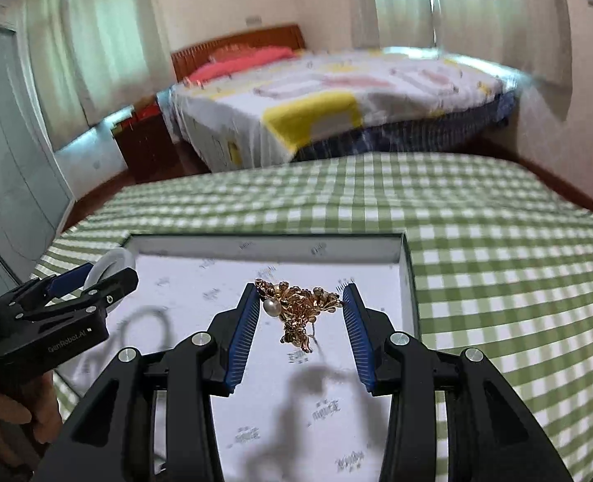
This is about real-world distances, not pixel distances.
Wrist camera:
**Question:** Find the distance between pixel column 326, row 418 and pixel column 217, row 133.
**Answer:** roughly 782 millimetres

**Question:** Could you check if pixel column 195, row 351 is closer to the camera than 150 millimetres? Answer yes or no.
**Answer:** yes

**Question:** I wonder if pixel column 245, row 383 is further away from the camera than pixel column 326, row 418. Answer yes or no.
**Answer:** yes

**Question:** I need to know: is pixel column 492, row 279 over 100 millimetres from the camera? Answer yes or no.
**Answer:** yes

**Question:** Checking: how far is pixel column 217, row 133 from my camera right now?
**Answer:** roughly 719 millimetres

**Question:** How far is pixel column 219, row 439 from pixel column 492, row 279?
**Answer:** roughly 269 millimetres

